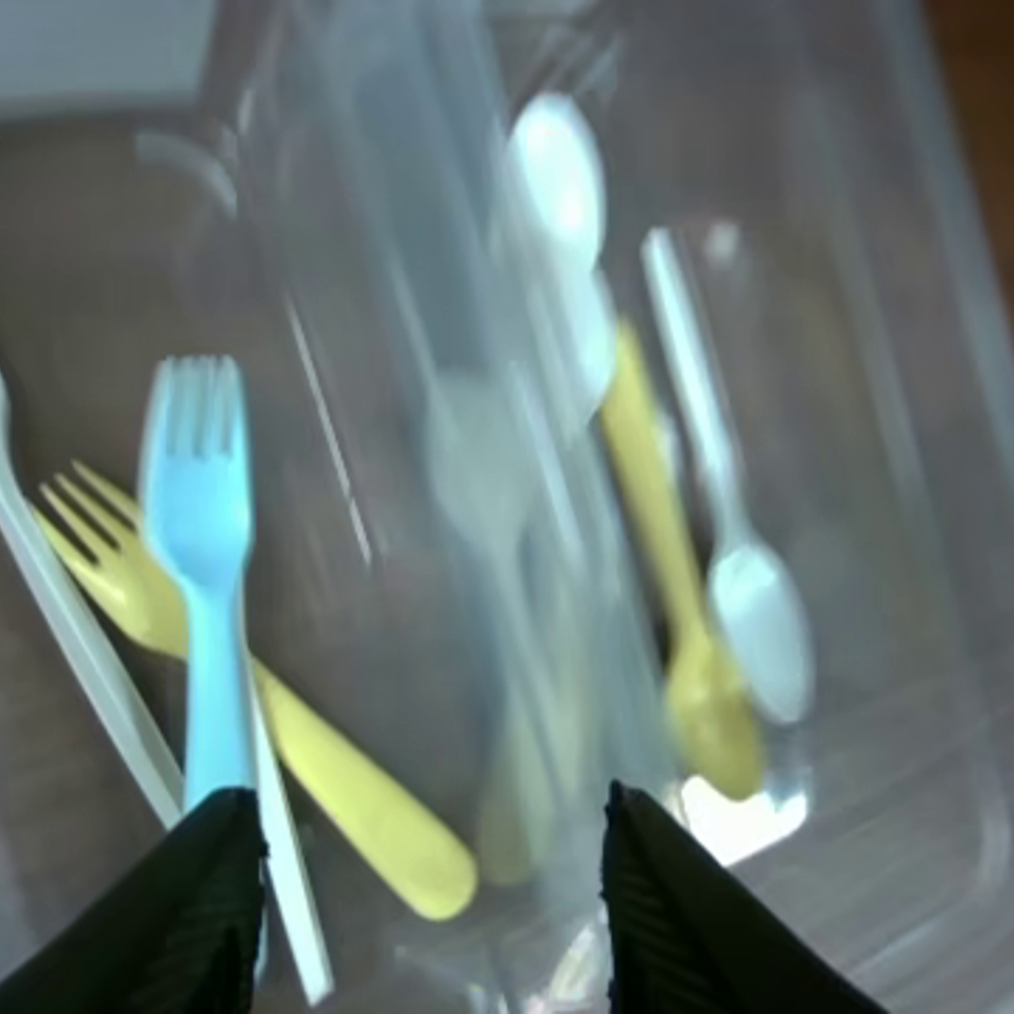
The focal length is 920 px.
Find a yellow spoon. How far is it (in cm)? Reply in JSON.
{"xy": [708, 708], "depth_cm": 28.2}
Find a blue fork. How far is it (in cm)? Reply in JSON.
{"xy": [195, 437], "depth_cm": 22.6}
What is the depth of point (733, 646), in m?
0.29
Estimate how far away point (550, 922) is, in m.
0.27
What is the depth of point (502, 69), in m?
0.30
